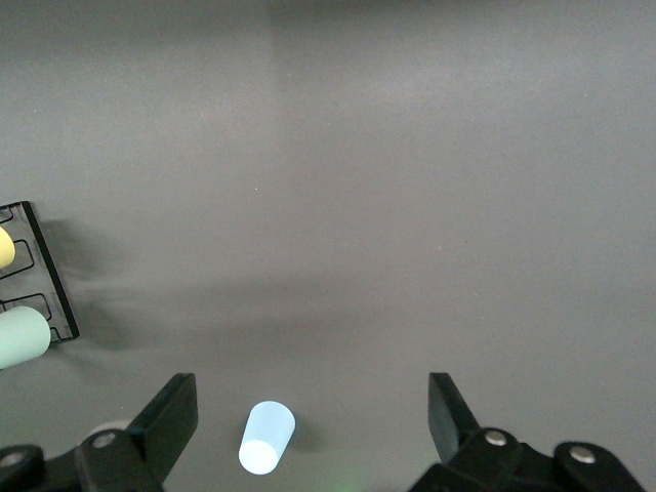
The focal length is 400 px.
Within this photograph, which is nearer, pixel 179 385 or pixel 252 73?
pixel 179 385

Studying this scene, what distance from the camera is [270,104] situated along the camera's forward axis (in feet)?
1.74

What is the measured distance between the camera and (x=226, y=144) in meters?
0.55

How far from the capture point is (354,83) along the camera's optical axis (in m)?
0.51

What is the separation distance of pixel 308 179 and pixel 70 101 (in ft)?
1.16

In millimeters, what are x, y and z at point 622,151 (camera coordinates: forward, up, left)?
(503, 124, -374)

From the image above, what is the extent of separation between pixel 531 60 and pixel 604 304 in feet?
1.14

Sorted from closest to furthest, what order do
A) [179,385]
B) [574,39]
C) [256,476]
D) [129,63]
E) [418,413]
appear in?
[179,385] → [574,39] → [129,63] → [418,413] → [256,476]

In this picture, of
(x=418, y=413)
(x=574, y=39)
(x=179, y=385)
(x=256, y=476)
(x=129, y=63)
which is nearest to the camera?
(x=179, y=385)

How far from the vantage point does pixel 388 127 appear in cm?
52.3

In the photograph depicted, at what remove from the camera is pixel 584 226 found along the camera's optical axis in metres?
0.53

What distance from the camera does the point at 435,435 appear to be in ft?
0.46

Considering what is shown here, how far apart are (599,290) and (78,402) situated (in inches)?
33.11

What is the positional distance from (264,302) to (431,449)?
0.35 m

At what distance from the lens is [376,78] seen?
20.07 inches

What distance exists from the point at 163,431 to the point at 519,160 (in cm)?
52.3

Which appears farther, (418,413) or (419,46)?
(418,413)

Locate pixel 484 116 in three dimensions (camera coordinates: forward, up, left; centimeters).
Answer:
(50.9, 16.9, -19.8)

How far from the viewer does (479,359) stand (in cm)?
58.7

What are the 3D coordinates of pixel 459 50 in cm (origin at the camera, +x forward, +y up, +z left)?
(49.3, 24.7, -16.2)

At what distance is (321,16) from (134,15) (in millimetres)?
248

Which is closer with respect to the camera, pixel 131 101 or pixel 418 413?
pixel 131 101

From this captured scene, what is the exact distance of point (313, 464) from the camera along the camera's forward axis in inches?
25.94
